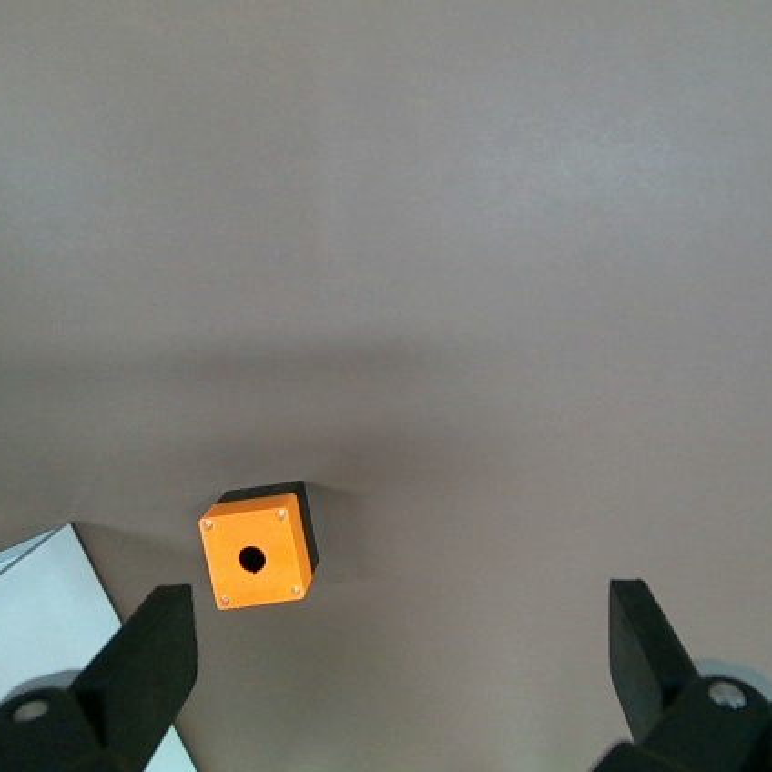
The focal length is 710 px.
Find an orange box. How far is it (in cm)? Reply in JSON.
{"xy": [259, 548], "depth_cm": 55.5}
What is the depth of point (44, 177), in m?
0.575
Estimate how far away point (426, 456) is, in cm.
60.3
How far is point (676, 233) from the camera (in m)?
0.573
